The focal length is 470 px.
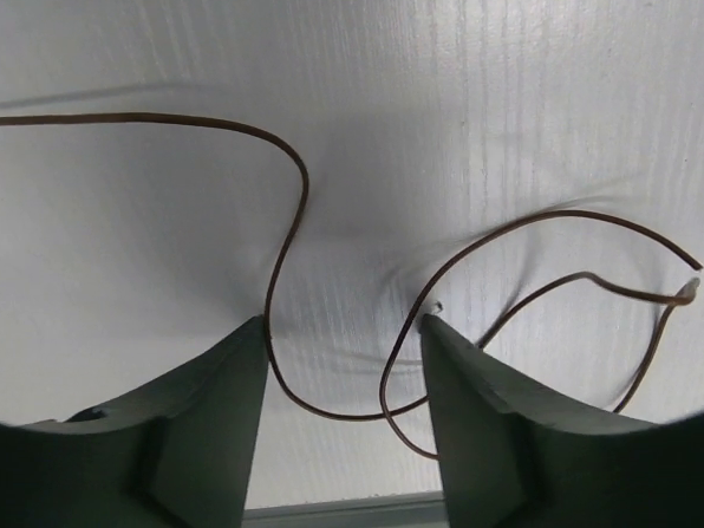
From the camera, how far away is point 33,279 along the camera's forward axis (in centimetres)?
13.8

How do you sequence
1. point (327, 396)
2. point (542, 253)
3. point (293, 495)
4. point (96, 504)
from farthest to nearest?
point (293, 495), point (327, 396), point (542, 253), point (96, 504)

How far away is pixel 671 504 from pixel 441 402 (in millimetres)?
82

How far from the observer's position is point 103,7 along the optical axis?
10.1 centimetres

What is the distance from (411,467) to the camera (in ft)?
0.609

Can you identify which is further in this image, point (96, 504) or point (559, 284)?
point (559, 284)

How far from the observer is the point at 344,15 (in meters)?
0.103

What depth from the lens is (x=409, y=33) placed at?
10.5 cm

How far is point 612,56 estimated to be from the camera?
0.353 feet

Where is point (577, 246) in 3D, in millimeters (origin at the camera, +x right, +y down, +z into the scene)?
(65, -5, 134)

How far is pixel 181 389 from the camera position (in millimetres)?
85

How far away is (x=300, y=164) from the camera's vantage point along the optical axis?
12.0 centimetres

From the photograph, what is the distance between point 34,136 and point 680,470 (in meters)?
0.141

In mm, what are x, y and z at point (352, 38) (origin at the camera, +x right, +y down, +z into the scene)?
(0, -51, 105)

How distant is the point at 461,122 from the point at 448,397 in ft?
0.221

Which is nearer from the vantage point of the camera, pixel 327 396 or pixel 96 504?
pixel 96 504

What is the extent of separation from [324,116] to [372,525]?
18.1 centimetres
